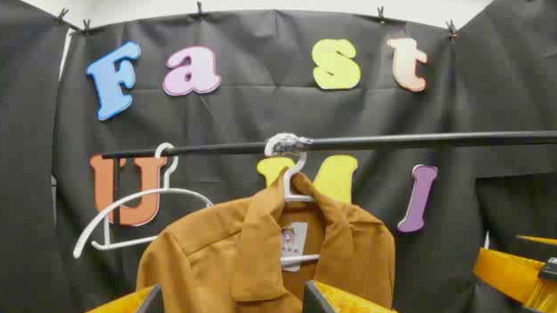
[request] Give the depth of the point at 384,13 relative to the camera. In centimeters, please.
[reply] 107.2 centimeters.
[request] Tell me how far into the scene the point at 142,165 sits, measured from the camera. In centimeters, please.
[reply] 88.8 centimeters.
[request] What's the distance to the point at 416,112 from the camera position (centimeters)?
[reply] 94.9 centimeters.
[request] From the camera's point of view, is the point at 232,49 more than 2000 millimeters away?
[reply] No.
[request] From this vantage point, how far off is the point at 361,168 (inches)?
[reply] 37.1 inches.
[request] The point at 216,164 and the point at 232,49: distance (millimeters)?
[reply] 494 millimeters.
